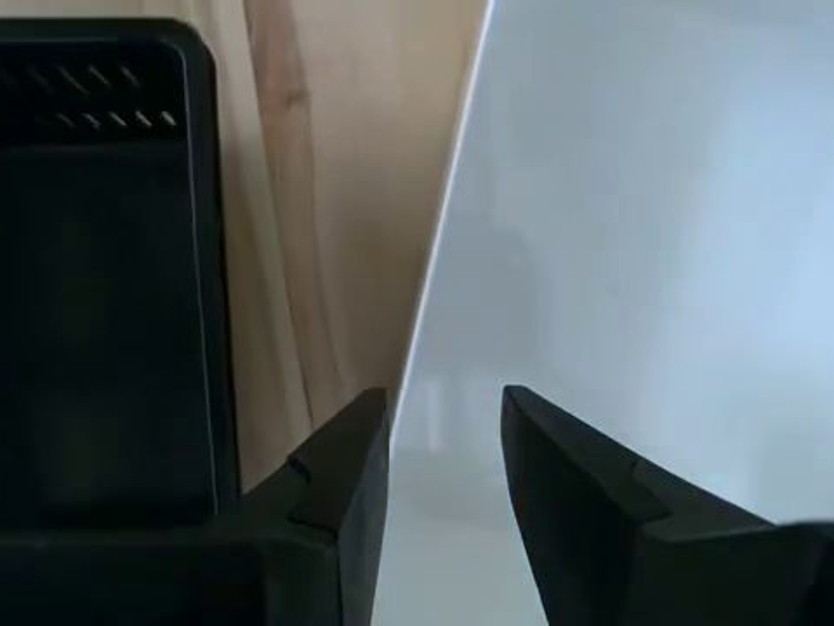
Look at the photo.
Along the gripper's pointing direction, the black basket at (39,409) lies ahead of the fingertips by 64 mm.
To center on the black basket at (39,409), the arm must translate left.
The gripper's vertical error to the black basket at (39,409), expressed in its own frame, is 35 mm down.
